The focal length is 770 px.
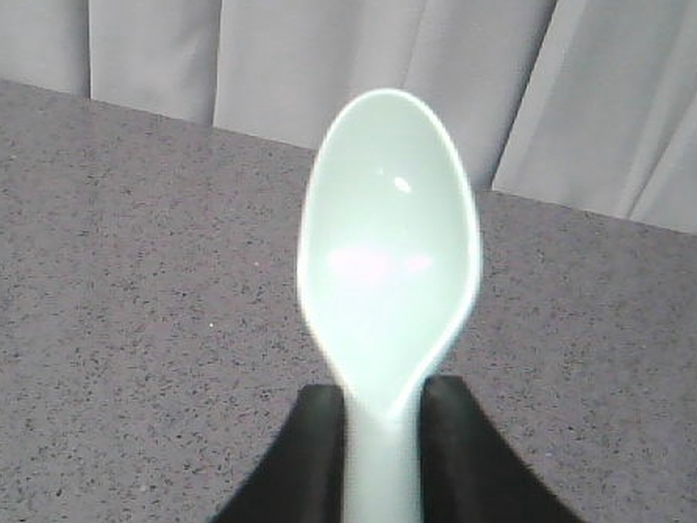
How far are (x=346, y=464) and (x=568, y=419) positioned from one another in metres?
0.43

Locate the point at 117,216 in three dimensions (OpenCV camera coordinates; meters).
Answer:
(-0.178, -0.035, 0.606)

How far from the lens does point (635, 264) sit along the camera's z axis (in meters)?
0.66

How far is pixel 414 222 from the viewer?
16.4 centimetres

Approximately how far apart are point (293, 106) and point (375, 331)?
0.59 m

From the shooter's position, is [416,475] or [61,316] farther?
[61,316]

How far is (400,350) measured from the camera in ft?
0.45

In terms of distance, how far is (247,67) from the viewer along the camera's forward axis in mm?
693

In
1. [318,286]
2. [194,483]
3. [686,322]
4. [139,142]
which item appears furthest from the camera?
[139,142]

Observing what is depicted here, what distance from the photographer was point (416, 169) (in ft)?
0.56

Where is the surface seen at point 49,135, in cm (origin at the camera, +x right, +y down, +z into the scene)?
(-25.9, -11.0, 68.0)

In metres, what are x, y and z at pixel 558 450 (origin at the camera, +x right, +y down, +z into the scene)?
(0.133, 0.120, 0.490)

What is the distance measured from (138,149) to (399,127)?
1.840ft

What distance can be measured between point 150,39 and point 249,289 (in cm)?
27.6

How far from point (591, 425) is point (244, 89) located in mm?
419

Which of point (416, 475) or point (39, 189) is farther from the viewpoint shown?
point (39, 189)

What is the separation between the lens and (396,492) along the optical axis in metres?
0.10

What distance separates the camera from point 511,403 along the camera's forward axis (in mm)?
515

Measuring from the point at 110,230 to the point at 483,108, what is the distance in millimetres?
334

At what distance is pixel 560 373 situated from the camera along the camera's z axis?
0.54m

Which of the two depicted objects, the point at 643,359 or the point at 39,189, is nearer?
the point at 643,359

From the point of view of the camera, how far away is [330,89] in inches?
27.65

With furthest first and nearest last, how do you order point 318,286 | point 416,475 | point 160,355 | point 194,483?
point 160,355, point 194,483, point 318,286, point 416,475
